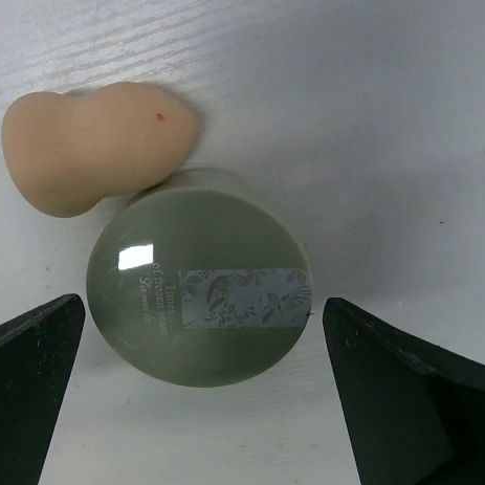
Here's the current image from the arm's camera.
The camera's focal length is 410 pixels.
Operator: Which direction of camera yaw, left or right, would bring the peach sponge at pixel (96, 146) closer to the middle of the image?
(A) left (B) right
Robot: (A) left
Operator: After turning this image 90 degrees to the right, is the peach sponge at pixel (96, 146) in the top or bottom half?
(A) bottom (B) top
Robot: (B) top
